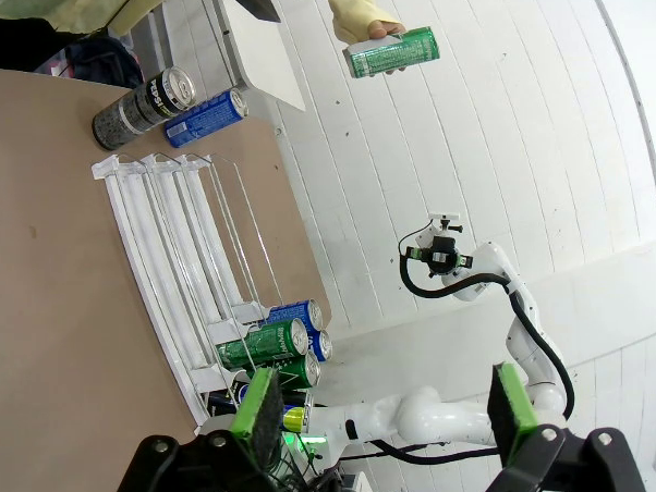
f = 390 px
Prompt: Is the spot at column 191, row 42 or is the spot at column 610, row 224 the farther one from the camera?
Response: spot at column 191, row 42

Prompt: Estimate the true distance between the spot at column 562, row 244 and the spot at column 584, row 14. I need it in centimeters.
Response: 126

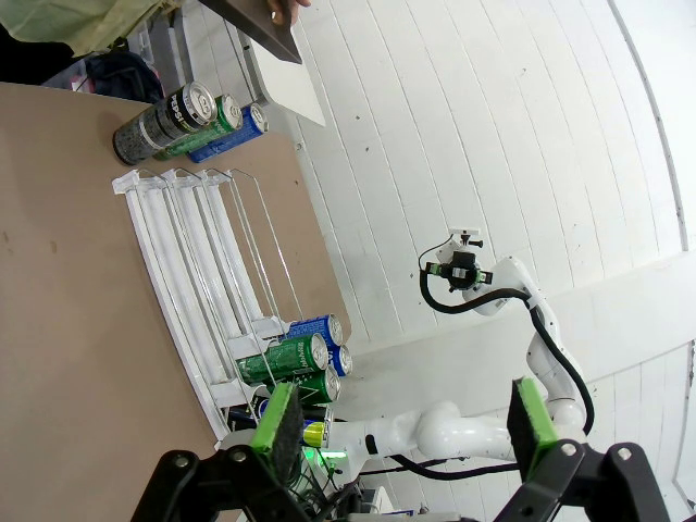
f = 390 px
Prompt: Is the spot at column 113, row 406 or is the spot at column 479, row 342 the farther one from the camera?
Response: spot at column 479, row 342

Prompt: Estimate the true distance between the spot at column 479, row 342 and the spot at column 113, row 406. I need it in centimeters.
Response: 186

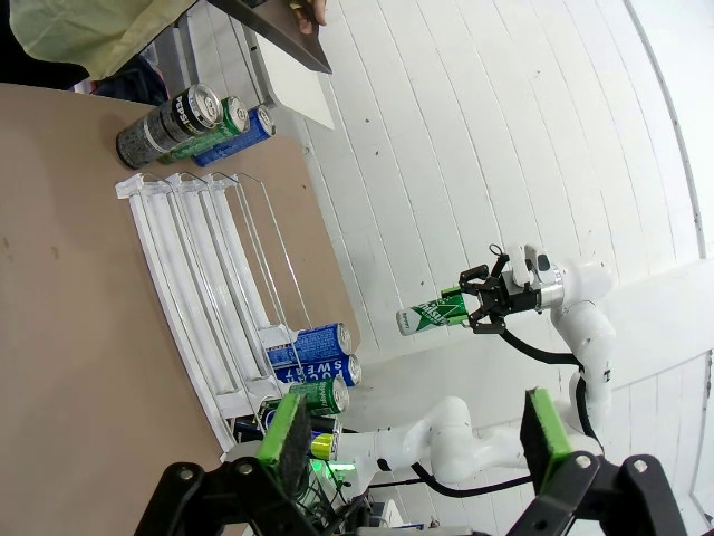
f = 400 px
Prompt: Is the spot at column 363, row 503 or is the spot at column 113, row 261 the farther one from the camera?
Response: spot at column 363, row 503

Prompt: Estimate the true distance between the spot at column 45, row 309 and the spot at column 113, row 261. I need it in centimeters.
Response: 11

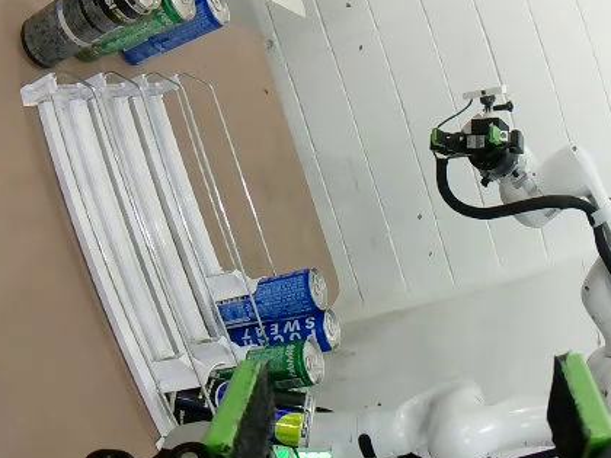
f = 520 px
Prompt: Is the spot at column 354, row 434 or is the spot at column 150, row 210 the farther one from the camera?
Response: spot at column 354, row 434

Prompt: Estimate the true distance between the spot at column 150, row 210 and the spot at column 354, row 434. I need it in centimeters.
Response: 66

